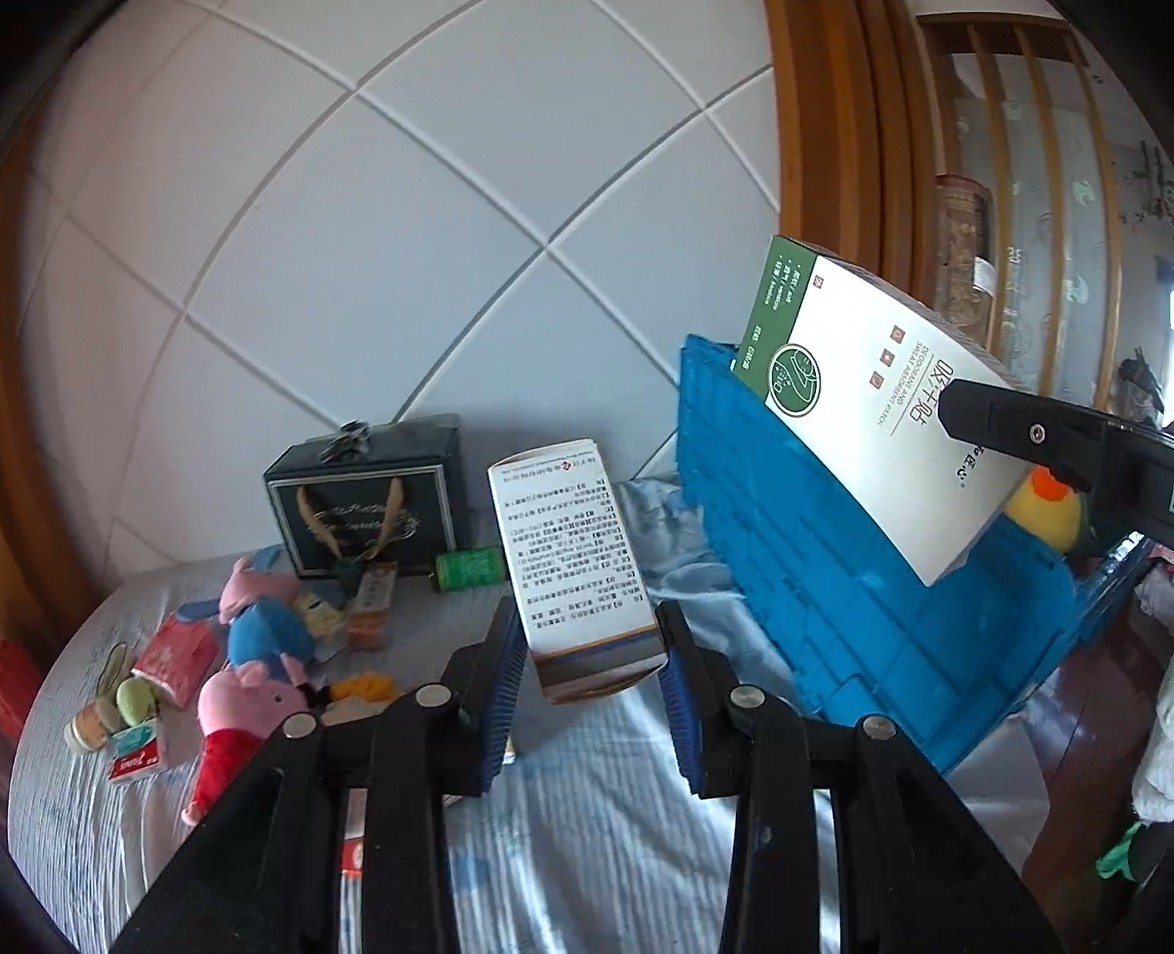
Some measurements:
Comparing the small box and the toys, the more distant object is the toys.
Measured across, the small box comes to 1.1 inches.
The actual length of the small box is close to 2.4 inches.
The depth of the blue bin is 12.0 inches.
